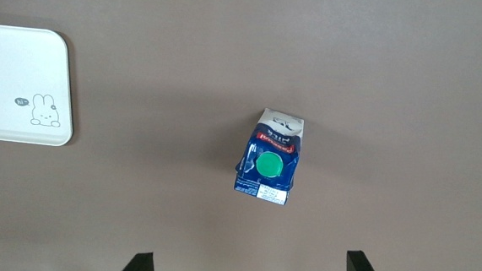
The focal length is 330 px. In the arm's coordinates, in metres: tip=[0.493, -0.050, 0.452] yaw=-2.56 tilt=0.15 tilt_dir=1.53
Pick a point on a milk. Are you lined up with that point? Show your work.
Milk: at (270, 165)
Where the gripper would land: (285, 112)
Error right in the image ≈ -0.011 m
Error up in the image ≈ -0.037 m
Image right, in the arm's axes = (cos(yaw), sin(yaw)) = (cos(-2.56), sin(-2.56)) = (-0.836, -0.549)
Image up, in the arm's axes = (-sin(yaw), cos(yaw)) = (0.549, -0.836)
Move = error right × image right + error up × image up = -0.011 × (-0.836, -0.549) + (-0.037) × (0.549, -0.836) = (-0.011, 0.037) m
New position = tip + move = (0.493, -0.050) + (-0.011, 0.037) = (0.482, -0.013) m
Distance to move = √((-0.011)² + 0.037²) = 0.039 m
Lined up (within 0.02 m)? 0.039 ≥ 0.02, so no
